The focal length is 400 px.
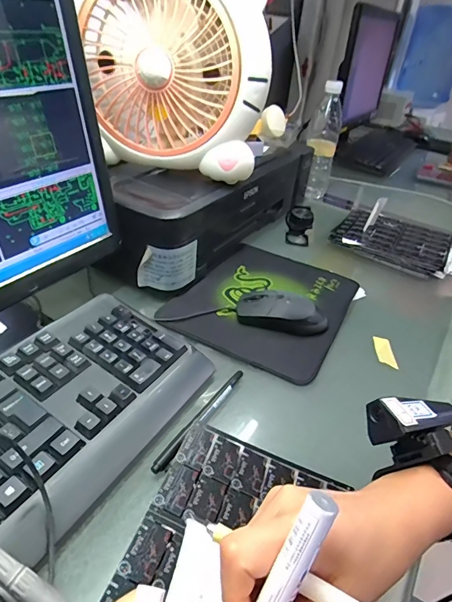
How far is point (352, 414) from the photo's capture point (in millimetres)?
411

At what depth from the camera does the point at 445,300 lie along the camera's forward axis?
612 millimetres

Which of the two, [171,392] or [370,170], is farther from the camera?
[370,170]

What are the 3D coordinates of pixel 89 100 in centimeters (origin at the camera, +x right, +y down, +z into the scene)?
(-13.9, -20.5, 40.5)

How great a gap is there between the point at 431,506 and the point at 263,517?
11.6 centimetres

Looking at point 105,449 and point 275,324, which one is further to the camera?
point 275,324

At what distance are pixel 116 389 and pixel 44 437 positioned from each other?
6.9cm

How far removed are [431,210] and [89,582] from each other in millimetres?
1112

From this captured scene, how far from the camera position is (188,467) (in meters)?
0.313

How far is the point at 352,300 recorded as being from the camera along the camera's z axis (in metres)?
0.574

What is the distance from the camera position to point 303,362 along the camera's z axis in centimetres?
45.3

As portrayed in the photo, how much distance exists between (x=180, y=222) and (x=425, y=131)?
226.1cm

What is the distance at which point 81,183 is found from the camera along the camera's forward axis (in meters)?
0.429

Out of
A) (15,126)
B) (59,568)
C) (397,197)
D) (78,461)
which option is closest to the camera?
(59,568)

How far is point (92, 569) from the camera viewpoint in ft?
0.891

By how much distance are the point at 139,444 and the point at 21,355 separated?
0.140m

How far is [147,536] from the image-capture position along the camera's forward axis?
0.882 feet

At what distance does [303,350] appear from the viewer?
18.39 inches

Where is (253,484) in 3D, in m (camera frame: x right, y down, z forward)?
(0.022, 0.145, 0.314)

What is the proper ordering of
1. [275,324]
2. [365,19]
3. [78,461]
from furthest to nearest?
1. [365,19]
2. [275,324]
3. [78,461]

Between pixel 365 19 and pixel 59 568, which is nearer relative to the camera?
pixel 59 568

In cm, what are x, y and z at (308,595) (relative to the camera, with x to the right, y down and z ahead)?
(4.2, 14.8, 20.0)

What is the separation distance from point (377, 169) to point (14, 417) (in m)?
1.115
